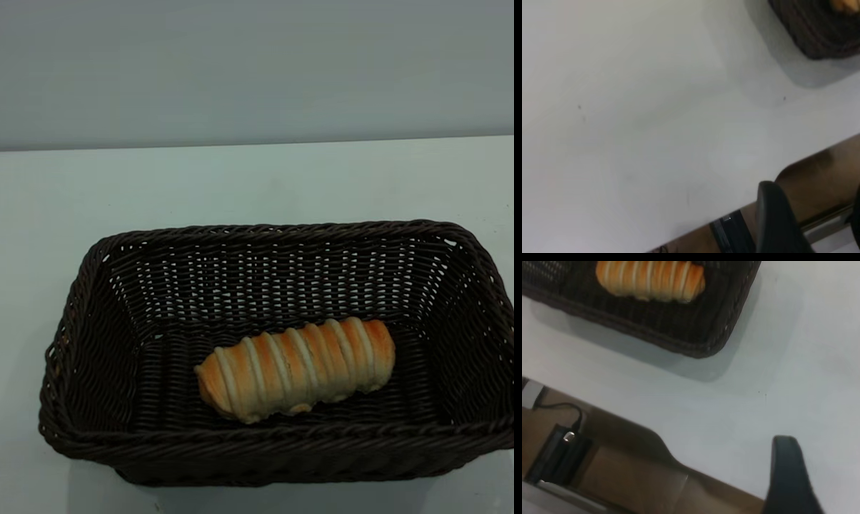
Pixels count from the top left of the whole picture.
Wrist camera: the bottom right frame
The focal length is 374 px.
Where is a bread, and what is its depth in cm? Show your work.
Position in the image: (650, 276)
Edges: (595, 270), (705, 284)
Size in the image = sqrt((705 - 595)^2 + (284 - 270)^2) = 111 px
True size: about 14.9 cm
Depth = focal length * true size / size in the image = 374 * 14.9 / 111 = 50.2 cm
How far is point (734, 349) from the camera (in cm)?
52.5
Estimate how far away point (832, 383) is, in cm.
50.7
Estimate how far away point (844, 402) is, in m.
0.498
